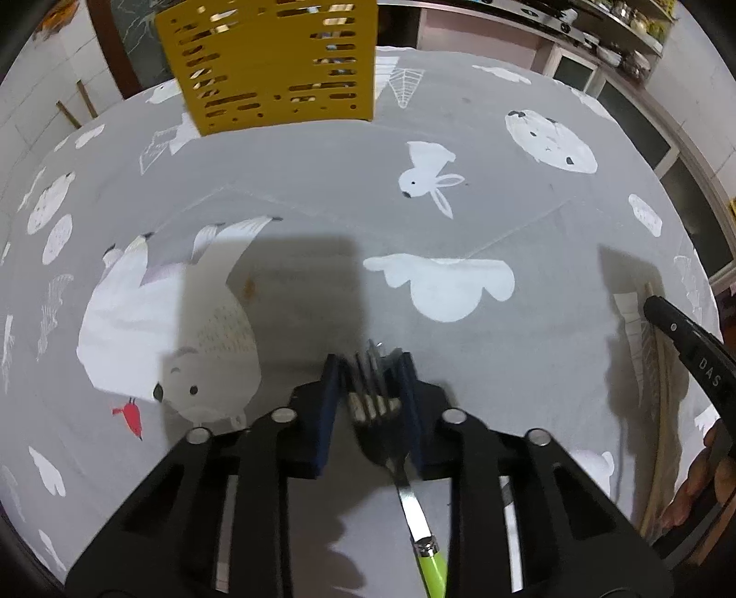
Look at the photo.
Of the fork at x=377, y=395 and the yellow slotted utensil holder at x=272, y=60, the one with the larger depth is the yellow slotted utensil holder.
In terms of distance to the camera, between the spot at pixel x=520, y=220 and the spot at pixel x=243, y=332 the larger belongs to the spot at pixel x=520, y=220.
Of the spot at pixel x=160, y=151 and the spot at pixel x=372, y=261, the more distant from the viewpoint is the spot at pixel x=160, y=151.
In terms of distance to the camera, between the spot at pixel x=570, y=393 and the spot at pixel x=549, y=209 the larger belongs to the spot at pixel x=549, y=209.
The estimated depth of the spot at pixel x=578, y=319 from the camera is 13.3 centimetres.
